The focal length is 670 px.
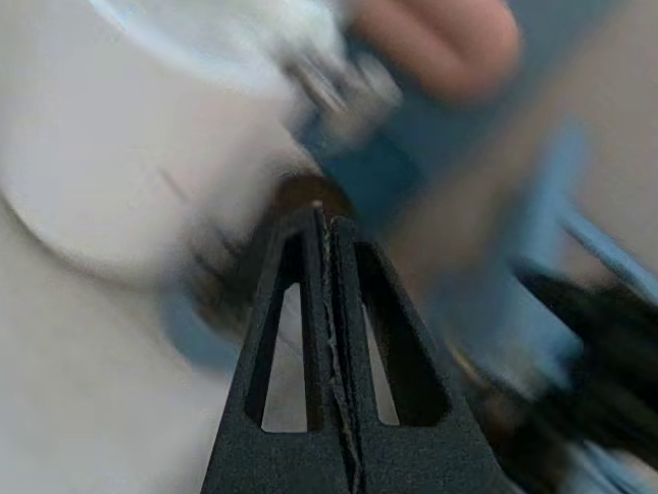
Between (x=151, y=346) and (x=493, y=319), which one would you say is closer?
(x=151, y=346)

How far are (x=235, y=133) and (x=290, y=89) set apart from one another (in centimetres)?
4.9

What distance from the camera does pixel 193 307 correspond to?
1.746 feet

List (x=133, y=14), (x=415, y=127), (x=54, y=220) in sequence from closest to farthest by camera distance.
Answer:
1. (x=133, y=14)
2. (x=54, y=220)
3. (x=415, y=127)

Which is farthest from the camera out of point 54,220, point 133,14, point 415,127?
point 415,127

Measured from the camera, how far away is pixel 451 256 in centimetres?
164.4

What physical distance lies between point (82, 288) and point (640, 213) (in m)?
1.183

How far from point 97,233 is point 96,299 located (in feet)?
0.232

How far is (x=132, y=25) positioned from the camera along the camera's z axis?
0.399m

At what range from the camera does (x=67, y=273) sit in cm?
55.0

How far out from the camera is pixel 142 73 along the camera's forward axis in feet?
1.343

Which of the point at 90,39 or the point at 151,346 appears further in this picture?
the point at 151,346

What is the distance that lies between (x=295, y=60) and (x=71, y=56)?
14.8 centimetres

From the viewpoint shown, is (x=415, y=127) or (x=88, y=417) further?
(x=415, y=127)

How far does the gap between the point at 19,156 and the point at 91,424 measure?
0.705ft

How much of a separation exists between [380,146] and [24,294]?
1.048 m

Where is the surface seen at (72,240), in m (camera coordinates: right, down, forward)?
(-0.205, -0.005, 0.516)

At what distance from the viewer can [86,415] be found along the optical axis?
486 millimetres

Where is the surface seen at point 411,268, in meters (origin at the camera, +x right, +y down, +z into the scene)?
(0.205, 0.056, 1.715)

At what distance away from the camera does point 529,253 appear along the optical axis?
3.092ft

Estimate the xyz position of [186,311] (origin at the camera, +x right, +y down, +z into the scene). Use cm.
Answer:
(-11.6, 5.3, 53.3)

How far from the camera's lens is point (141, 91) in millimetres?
417

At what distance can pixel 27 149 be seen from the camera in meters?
0.491
